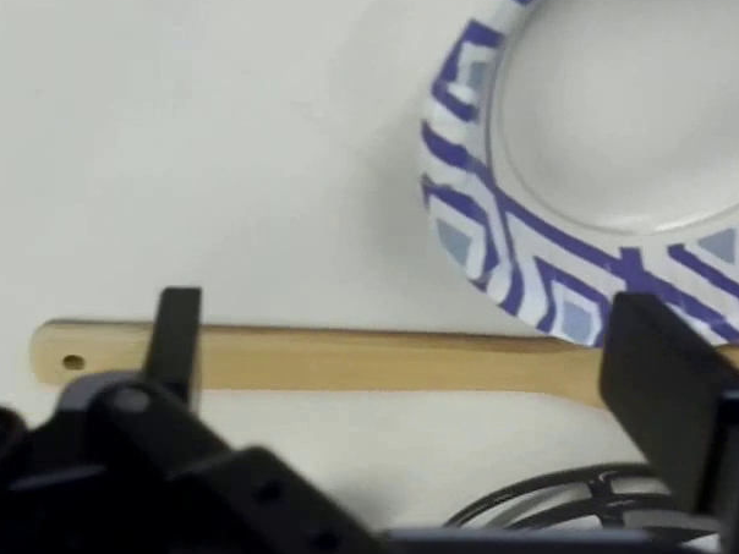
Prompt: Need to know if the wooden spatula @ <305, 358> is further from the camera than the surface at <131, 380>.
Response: Yes.

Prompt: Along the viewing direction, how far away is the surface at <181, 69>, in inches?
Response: 9.9 in.

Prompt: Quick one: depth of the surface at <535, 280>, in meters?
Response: 0.289 m.

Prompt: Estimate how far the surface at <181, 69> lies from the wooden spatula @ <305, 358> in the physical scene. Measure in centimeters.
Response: 11.1 cm.

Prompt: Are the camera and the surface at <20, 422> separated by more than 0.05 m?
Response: Yes.

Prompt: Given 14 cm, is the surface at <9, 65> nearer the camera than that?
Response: No.

